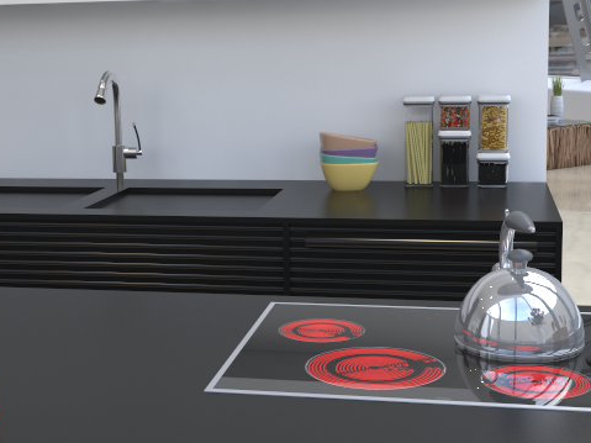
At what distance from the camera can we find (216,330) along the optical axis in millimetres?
2051

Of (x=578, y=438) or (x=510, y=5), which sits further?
(x=510, y=5)

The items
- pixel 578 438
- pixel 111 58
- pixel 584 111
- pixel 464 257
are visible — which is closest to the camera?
pixel 578 438

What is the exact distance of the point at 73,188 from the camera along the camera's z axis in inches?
156

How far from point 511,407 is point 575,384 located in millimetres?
153

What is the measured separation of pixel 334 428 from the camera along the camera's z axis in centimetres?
155

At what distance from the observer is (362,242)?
3224mm

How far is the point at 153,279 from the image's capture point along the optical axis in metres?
3.38

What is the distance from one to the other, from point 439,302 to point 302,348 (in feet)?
1.39

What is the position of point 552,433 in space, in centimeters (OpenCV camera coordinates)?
(35, 29, 153)

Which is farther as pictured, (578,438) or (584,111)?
(584,111)

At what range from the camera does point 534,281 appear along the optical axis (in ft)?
6.20

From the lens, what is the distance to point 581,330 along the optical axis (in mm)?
1907

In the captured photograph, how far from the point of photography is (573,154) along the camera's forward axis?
430 inches

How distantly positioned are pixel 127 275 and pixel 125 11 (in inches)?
46.6

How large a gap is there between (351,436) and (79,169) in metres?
2.88

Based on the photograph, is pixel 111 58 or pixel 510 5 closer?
pixel 510 5

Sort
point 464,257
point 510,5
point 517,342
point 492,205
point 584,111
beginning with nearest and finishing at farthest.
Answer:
point 517,342 → point 464,257 → point 492,205 → point 510,5 → point 584,111

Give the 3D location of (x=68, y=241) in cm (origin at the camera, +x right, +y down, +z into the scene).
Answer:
(-71, 6, 340)

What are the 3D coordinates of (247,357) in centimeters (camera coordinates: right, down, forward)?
(-8, 23, 187)

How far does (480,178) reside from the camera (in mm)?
3799

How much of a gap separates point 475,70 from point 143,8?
1241 mm

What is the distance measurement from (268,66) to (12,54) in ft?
3.31
